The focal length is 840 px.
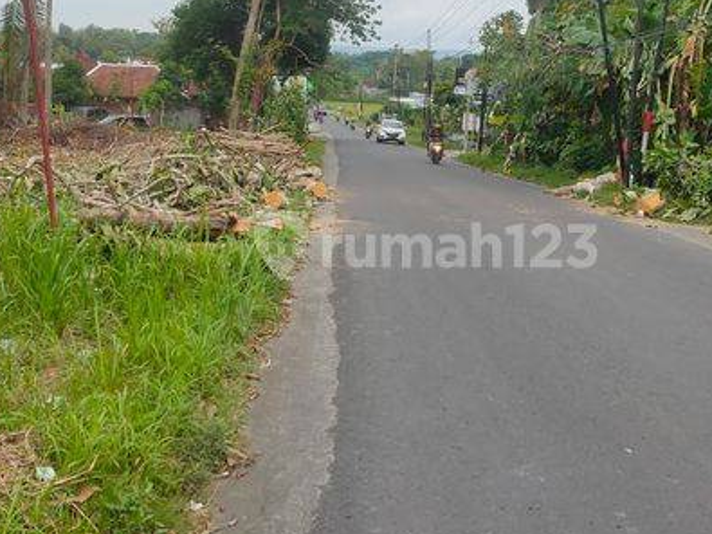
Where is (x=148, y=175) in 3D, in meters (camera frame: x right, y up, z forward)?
(-2.46, 1.09, 10.28)

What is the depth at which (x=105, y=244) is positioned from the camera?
696cm

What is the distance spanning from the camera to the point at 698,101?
1521 cm

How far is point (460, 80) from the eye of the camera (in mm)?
51486

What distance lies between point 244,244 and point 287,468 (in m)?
3.77

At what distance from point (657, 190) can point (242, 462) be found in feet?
39.9

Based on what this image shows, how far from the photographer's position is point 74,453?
3.61 meters

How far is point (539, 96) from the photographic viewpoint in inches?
902

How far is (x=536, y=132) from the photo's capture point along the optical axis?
81.9ft

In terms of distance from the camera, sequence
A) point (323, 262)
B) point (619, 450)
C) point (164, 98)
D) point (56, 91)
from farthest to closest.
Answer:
point (56, 91) → point (164, 98) → point (323, 262) → point (619, 450)

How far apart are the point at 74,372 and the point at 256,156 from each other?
39.1 feet

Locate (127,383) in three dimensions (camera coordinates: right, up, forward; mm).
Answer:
(-1184, -603, 4525)

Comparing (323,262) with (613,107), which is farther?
(613,107)

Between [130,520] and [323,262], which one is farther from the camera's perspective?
[323,262]

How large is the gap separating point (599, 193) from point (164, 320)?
12916 millimetres

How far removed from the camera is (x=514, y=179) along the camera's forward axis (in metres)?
22.7

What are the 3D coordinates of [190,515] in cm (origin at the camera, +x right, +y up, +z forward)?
(-68, -102, 356)

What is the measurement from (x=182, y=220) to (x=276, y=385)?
3.15 m

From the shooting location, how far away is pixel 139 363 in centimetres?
491

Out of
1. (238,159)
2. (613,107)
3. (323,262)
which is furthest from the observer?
(613,107)

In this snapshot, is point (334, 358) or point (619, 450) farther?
point (334, 358)

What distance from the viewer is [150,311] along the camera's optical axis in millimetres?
5667

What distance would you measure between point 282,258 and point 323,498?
15.5ft
